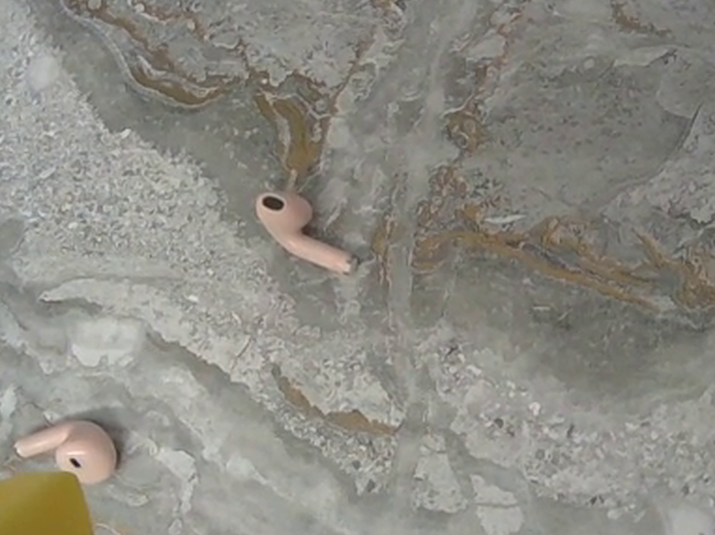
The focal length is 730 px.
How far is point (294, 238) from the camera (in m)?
0.20
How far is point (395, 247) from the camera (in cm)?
20.5
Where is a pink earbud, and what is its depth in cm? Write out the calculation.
Position in the image: (283, 212)
Endpoints: (269, 193), (332, 270)
Span in the image = √((332 - 269)² + (270 - 193)²) = 99 px
True span ≈ 2.7 cm
Distance = focal length · true span / span in the image = 730 · 2.7 / 99 = 19.9 cm
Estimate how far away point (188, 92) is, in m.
0.23
